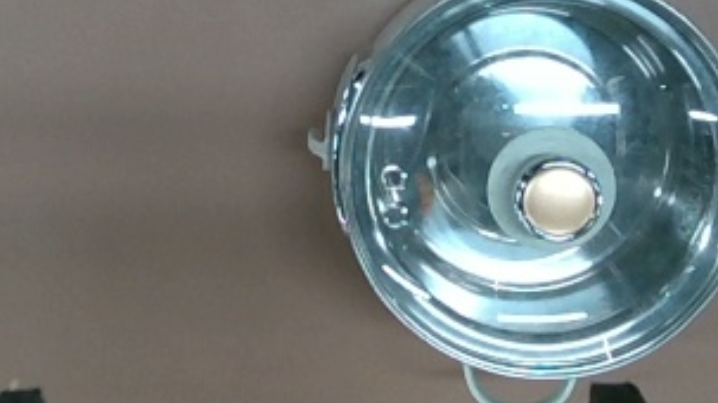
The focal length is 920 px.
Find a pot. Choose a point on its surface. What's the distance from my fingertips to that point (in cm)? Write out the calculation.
Where the fingertips would meet: at (319, 401), depth ~ 16.4 cm
Pot: at (534, 148), depth ~ 50.3 cm
Ahead = object depth - fingertip depth = 50.3 - 16.4 = 33.9 cm
Right of the fingertips ~ 9.5 cm
Down from the fingertips ~ -1.6 cm
Straight-line distance = sqrt(ahead**2 + right**2 + down**2) = sqrt(33.9**2 + 9.5**2 + (-1.6)**2) = 35.2 cm
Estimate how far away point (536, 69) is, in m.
0.63
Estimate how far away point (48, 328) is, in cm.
69.4
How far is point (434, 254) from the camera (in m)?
0.58
